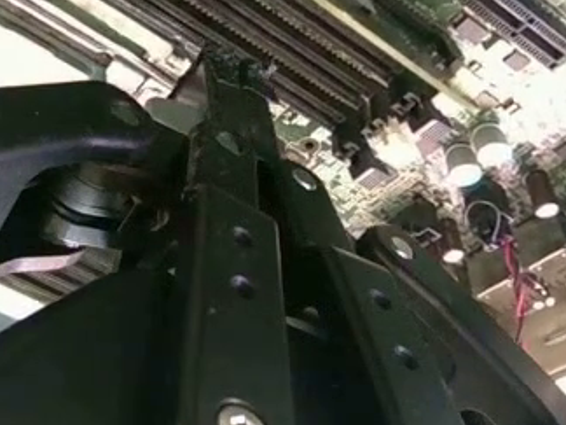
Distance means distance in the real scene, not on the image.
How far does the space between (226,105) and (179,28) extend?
1.62 inches

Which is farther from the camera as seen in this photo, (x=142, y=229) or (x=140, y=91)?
(x=140, y=91)

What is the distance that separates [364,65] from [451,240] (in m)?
0.064

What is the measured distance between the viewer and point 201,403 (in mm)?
65

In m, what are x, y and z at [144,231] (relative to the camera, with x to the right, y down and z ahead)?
(-0.022, 0.003, 0.110)

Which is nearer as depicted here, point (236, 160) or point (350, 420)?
point (350, 420)

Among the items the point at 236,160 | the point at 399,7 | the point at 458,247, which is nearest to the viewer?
the point at 236,160

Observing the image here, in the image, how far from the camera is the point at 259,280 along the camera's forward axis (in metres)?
0.086

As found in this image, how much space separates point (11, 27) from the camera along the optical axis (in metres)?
0.157

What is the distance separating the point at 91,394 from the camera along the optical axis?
68 millimetres

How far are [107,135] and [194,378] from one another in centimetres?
4.6

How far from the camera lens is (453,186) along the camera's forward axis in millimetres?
205

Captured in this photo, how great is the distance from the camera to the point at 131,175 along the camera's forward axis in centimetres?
10.7

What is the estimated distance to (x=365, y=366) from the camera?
83 millimetres

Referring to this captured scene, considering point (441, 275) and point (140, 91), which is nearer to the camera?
point (441, 275)

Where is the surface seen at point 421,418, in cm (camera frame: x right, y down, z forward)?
(1.4, 2.1, 7.9)

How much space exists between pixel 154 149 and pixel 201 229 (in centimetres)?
2.9

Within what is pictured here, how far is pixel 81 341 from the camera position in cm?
7.2

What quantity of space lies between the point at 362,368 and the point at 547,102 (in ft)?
0.404

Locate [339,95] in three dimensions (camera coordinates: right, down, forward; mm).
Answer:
(14, -29, 175)

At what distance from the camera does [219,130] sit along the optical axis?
4.76 inches

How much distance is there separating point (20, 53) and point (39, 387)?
0.389 ft

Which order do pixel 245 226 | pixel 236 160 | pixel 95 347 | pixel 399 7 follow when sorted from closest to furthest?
pixel 95 347 → pixel 245 226 → pixel 236 160 → pixel 399 7
